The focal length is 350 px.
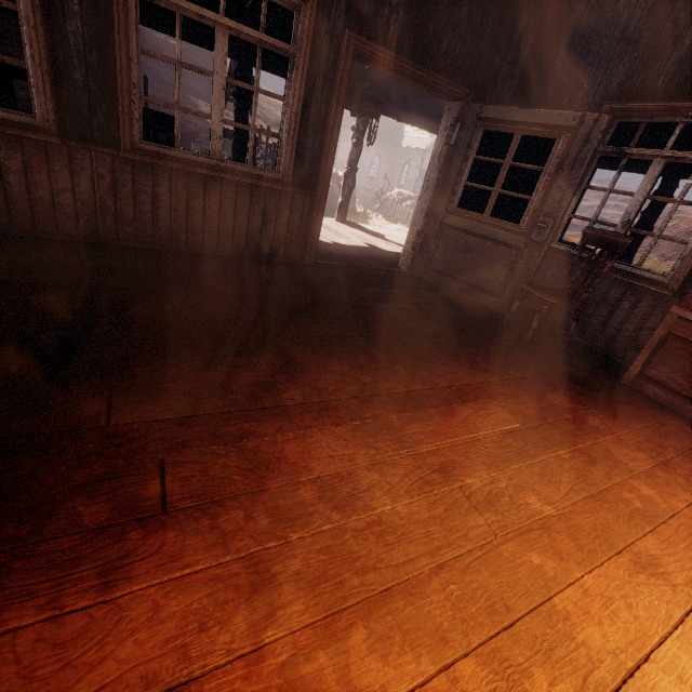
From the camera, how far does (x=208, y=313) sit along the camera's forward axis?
2.58 m

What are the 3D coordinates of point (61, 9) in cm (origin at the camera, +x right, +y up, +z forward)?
(-210, 248, 255)

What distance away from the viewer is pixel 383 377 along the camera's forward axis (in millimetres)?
2332

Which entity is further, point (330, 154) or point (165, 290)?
point (330, 154)

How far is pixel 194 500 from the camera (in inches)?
49.4

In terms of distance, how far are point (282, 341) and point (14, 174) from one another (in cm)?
269

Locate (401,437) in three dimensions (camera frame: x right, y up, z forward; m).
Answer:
(0.29, -0.48, 1.81)

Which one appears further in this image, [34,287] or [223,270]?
[223,270]

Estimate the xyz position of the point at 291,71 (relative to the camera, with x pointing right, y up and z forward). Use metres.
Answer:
(-0.53, 2.66, 3.36)

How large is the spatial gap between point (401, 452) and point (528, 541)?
0.63 metres

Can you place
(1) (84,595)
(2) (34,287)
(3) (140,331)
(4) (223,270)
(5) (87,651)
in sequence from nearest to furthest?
(5) (87,651), (1) (84,595), (3) (140,331), (2) (34,287), (4) (223,270)

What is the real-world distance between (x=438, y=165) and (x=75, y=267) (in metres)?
4.23

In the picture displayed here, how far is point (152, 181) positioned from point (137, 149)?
10.6 inches

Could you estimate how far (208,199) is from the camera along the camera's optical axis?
11.7ft

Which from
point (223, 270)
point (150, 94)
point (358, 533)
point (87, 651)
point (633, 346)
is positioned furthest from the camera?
point (150, 94)

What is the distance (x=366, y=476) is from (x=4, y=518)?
1.23 meters

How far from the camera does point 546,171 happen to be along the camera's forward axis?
148 inches

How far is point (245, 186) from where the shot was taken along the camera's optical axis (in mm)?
3652

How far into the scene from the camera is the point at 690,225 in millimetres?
51250

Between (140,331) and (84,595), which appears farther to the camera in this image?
(140,331)

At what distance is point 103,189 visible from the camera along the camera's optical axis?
3148 mm

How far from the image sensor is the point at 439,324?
353 centimetres

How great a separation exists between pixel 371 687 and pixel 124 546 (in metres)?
0.81
